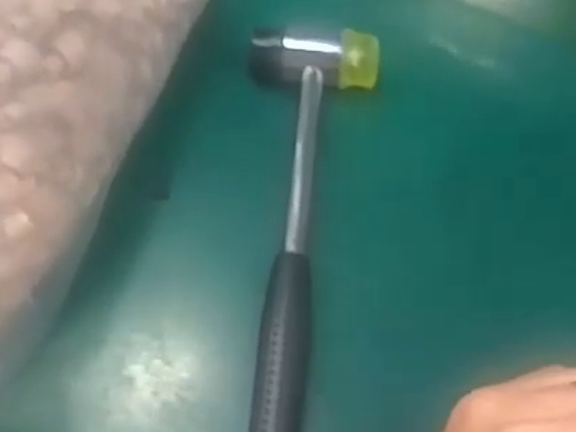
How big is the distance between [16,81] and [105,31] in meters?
0.053

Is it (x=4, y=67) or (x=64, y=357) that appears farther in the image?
(x=64, y=357)

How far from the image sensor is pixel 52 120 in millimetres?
350

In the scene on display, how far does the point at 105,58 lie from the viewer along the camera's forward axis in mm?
366

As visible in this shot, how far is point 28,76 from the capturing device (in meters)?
0.334

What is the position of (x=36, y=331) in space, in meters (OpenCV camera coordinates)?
(-0.113, 0.052, 0.369)

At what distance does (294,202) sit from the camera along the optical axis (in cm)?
40.6

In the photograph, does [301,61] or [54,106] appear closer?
[54,106]

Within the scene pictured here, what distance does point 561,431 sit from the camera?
0.709 ft

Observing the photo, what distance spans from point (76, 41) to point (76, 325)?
128 mm

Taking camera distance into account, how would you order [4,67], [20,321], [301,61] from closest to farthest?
1. [4,67]
2. [20,321]
3. [301,61]

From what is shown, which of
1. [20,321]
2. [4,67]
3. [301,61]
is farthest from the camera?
[301,61]

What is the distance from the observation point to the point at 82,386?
38.4cm

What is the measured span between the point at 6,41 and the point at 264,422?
0.185m

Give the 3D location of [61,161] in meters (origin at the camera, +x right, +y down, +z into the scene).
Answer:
(-0.098, -0.023, 0.359)

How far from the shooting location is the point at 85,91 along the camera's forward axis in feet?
1.179

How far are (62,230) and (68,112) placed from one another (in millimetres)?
53

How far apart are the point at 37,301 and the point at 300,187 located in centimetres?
13.5

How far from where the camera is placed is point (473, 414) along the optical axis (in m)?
0.239

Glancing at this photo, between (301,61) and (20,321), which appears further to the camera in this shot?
(301,61)

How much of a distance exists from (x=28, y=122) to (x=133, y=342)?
115 millimetres

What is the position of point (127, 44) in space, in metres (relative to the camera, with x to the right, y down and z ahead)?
(-0.073, -0.078, 0.382)

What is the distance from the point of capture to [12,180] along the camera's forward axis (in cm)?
34.2
